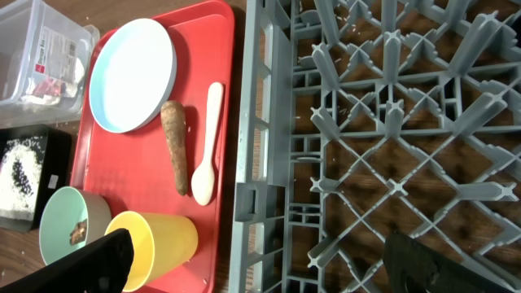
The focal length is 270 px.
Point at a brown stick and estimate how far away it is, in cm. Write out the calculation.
Location: (172, 111)
Opposite edges: (172, 101), (175, 183)
Size in the image = √((175 - 172)² + (183 - 101)²) = 82 px
Physical size ≈ 10.7 cm
Distance = focal length · physical size / size in the image = 270 · 10.7 / 82 = 35.2 cm
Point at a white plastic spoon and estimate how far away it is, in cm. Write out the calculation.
Location: (203, 177)
Opposite edges: (199, 203), (216, 82)
Size in the image = √((216 - 199)² + (203 - 82)²) = 122 px
Physical size ≈ 15.6 cm
Distance = focal length · physical size / size in the image = 270 · 15.6 / 122 = 34.5 cm
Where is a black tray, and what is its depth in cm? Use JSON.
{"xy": [57, 153], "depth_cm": 45.9}
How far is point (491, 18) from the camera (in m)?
0.158
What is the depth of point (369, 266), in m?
0.243
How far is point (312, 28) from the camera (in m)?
0.293
